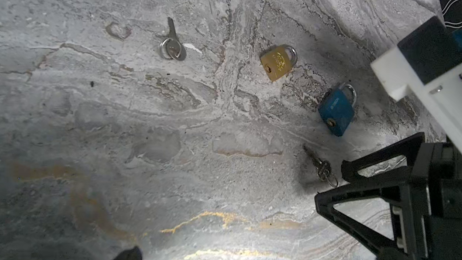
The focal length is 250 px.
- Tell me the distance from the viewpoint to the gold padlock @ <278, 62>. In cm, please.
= 23.0
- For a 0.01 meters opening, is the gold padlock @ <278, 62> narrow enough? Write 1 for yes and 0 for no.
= 0
